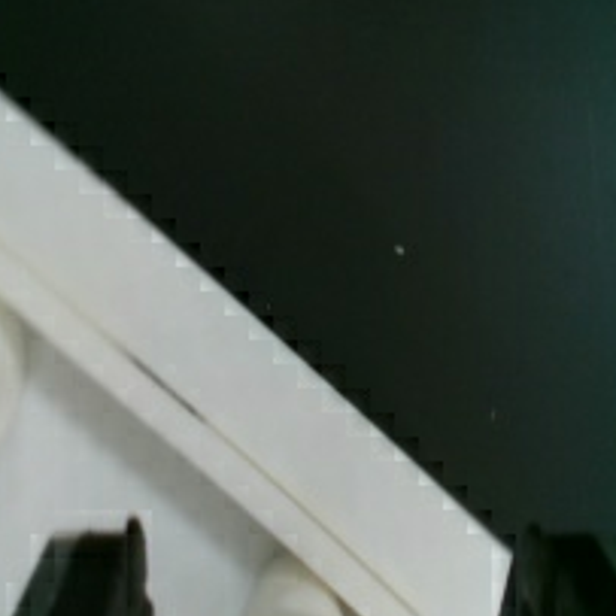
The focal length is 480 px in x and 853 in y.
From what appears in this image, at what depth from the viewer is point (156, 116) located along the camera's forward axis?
15.6cm

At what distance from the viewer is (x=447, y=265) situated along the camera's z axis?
6.45 inches

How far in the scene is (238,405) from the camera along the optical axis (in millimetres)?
128

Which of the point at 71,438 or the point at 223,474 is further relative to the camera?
the point at 71,438

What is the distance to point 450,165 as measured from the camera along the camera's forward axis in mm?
165

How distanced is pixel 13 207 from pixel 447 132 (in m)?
0.133

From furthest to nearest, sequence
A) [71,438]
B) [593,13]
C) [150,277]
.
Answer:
[593,13]
[71,438]
[150,277]

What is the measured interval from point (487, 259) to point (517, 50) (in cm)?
4.3

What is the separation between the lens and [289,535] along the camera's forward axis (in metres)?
0.129

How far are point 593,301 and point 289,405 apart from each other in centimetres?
11.2

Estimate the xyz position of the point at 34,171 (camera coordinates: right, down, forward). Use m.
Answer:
(-0.072, -0.020, 0.126)

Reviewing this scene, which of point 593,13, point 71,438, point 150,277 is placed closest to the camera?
point 150,277

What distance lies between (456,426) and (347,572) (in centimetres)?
5.5

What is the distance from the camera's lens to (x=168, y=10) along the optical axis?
15.7 cm

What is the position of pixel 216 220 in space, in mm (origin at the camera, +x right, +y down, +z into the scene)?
(-30, -16, 157)

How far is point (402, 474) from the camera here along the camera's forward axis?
0.131 m

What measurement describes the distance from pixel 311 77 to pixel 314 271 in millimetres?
37

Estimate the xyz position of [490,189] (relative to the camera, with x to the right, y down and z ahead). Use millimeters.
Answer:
(63, -23, 166)

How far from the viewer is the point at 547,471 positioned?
0.165 metres

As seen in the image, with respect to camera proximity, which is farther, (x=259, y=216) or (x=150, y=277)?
(x=259, y=216)

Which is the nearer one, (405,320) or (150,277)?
(150,277)

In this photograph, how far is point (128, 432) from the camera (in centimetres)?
15.0
